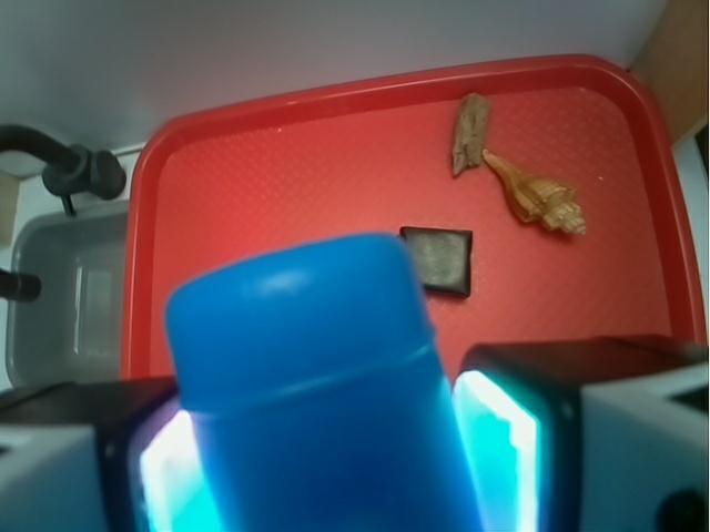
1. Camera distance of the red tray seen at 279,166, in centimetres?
The camera is 30.3 centimetres from the red tray seen at 279,166.
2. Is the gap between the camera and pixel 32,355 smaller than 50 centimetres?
yes
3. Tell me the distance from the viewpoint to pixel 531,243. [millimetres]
Pixel 531,243 sits about 256 millimetres away.
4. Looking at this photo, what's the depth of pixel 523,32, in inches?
9.7 inches from the camera.
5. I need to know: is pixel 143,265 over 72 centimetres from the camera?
no
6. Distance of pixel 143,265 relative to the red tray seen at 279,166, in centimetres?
It's about 13.8 centimetres.
